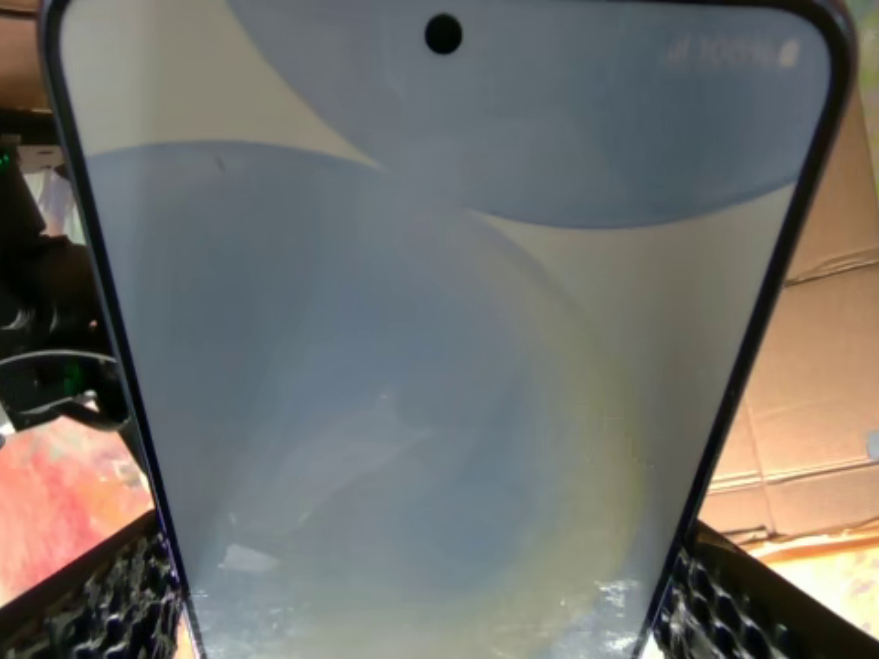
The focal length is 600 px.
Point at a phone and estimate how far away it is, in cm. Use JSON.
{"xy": [444, 204], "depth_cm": 6.2}
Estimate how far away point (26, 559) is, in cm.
125.3
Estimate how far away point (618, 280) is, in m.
0.066
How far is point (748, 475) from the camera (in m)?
0.939
